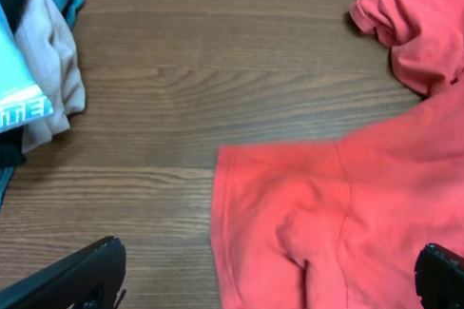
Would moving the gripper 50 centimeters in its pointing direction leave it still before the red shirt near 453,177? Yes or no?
no
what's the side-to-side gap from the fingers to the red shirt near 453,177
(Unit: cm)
20.4 centimeters to the right
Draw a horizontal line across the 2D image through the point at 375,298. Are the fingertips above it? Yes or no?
yes
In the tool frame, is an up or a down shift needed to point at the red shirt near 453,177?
down
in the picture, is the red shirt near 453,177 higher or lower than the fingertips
higher
